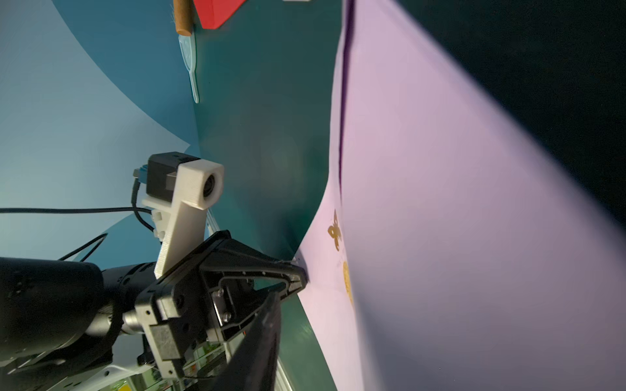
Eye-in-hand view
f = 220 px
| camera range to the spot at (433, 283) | 0.09 m |
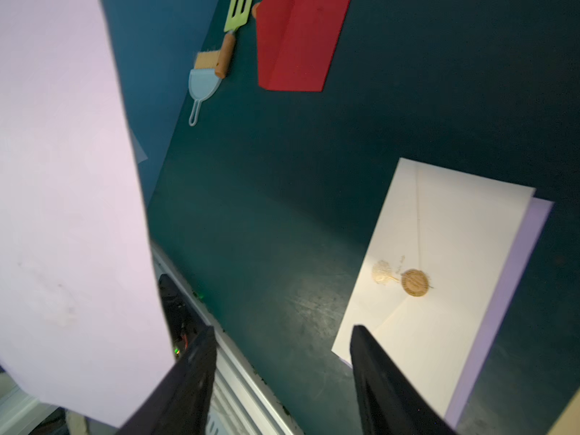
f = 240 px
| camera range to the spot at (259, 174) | 0.40 m |
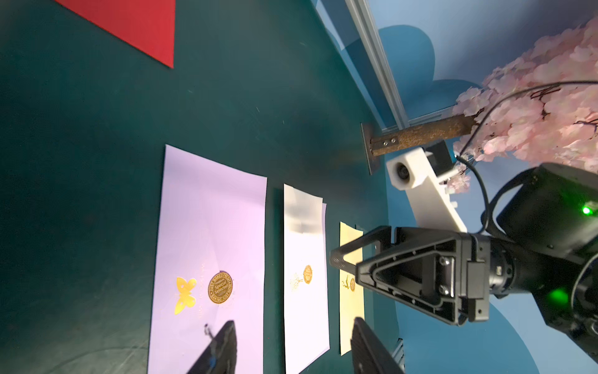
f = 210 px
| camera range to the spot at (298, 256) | 0.28 m |
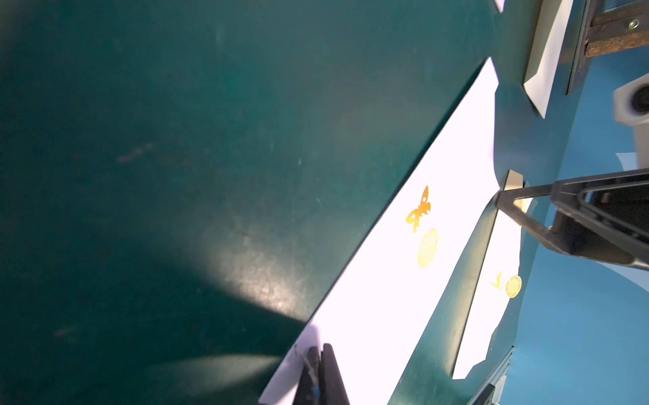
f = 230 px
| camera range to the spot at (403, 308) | 0.14 m |
